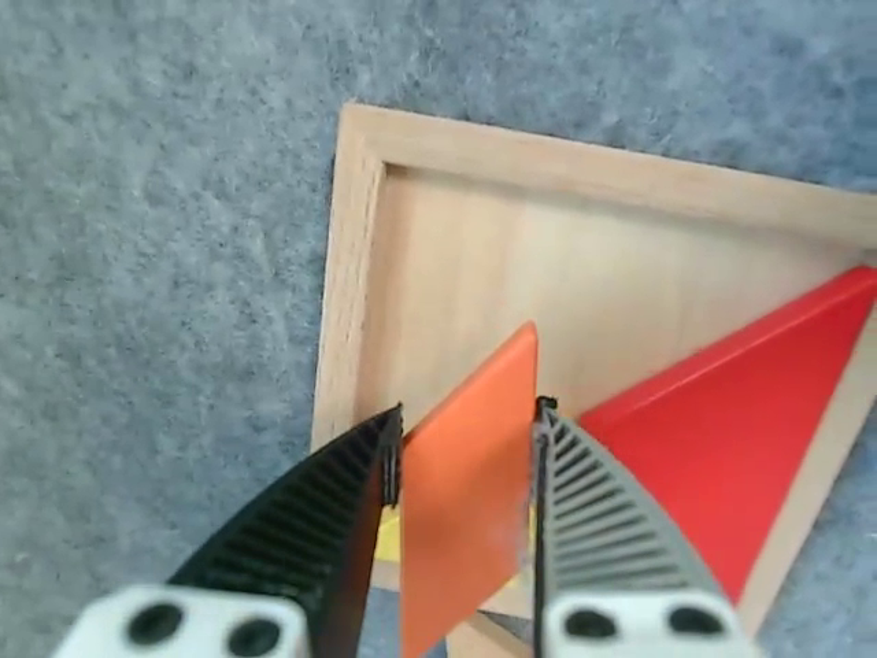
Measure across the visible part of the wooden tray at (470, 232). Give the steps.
Real span ≈ 9.5 cm
Edges: (327, 274), (765, 313)
Apparent span = √((765 − 327)² + (313 − 274)²) = 440 px
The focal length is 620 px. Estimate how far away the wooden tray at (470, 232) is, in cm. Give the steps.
Depth = focal length × real span ÷ apparent span = 620 × 9.5 ÷ 440 = 13.4 cm
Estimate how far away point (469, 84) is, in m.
0.126
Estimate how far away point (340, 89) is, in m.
0.130
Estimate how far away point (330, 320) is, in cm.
13.9
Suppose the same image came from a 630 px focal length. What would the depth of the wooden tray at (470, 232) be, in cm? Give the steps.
Depth = focal length × real span ÷ apparent span = 630 × 9.5 ÷ 440 = 13.6 cm
